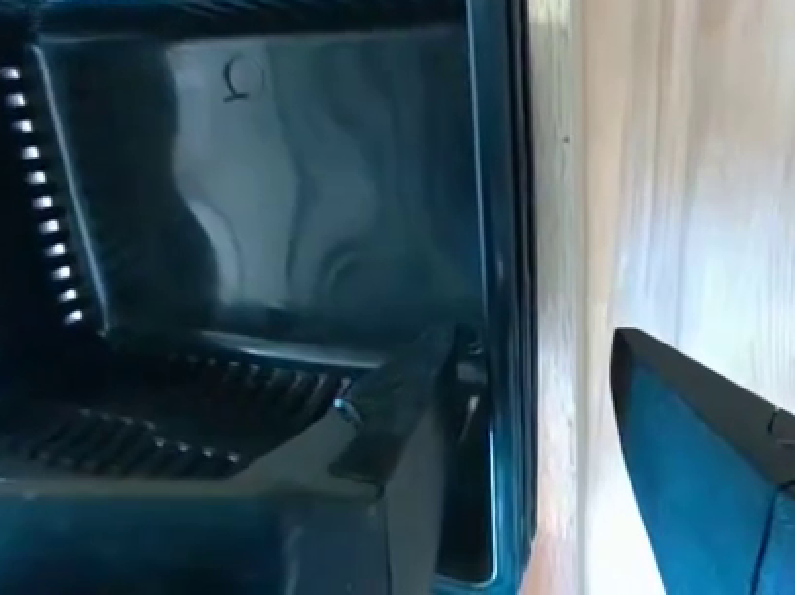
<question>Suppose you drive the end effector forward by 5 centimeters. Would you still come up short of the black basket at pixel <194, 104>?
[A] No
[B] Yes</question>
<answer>B</answer>
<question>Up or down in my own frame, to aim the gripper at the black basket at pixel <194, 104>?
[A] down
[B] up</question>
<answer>B</answer>
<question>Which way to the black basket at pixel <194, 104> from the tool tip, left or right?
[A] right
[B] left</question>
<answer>B</answer>
